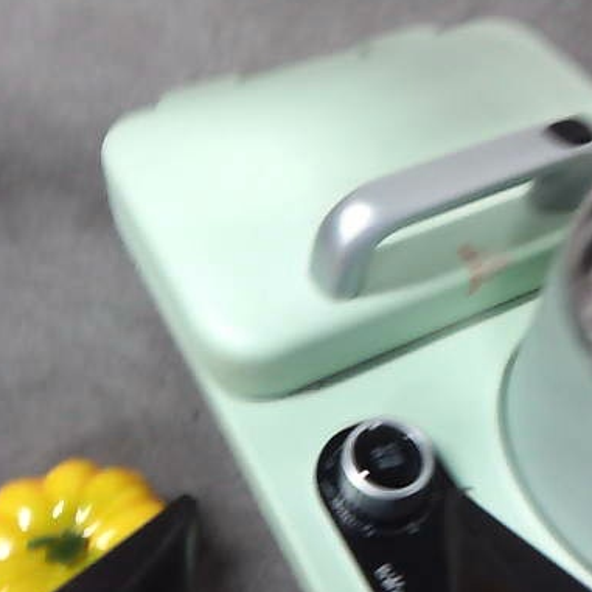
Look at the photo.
1. Quick one: lateral offset from the jaws to the lid @ <243, 179>?
Options: 35 mm to the right | 35 mm to the left
35 mm to the left
2. For the gripper to line up with the lid @ <243, 179>, what vertical move in the gripper's frame is needed?
Options: 29 mm down | 29 mm up
29 mm up
3. how far forward must the claw go to be level with the lid @ <243, 179>
Options: 140 mm | 89 mm | 218 mm
218 mm
